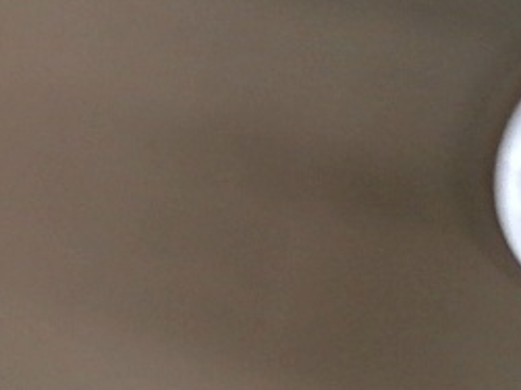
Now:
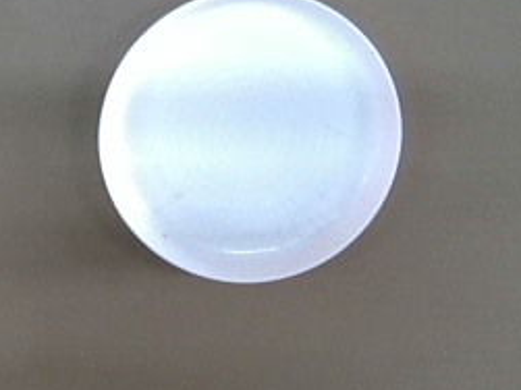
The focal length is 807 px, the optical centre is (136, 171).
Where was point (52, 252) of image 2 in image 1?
[398, 236]
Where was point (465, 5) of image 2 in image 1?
out of view
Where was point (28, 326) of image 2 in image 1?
[342, 303]
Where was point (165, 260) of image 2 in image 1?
out of view
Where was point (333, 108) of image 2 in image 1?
out of view
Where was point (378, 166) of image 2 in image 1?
out of view
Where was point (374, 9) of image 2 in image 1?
out of view
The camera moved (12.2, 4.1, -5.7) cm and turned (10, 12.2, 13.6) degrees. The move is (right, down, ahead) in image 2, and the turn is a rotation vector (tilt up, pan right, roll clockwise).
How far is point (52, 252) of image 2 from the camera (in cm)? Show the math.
Same point in image 1: (398, 236)
Lens distortion: small
With the camera's turn undone = (398, 236) rotated by (-10, -12.2, -13.6) degrees = (247, 331)
Disparity in x = 247 − 52 = 195 px
Pixels from centre = 247 − 136 = 111 px
Depth = (focal length × move right − pixels from centre × move ahead) ÷ disparity = (807 × 12.2 − 111 × (-5.7)) ÷ 195 = (9845.4 − (-632.7)) ÷ 195 = 10478.1 ÷ 195 = 53.7 cm
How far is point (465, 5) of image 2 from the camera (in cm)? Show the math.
Same point in image 1: out of view, so can't triangulate
Depth by eye ≈ 48.7 cm
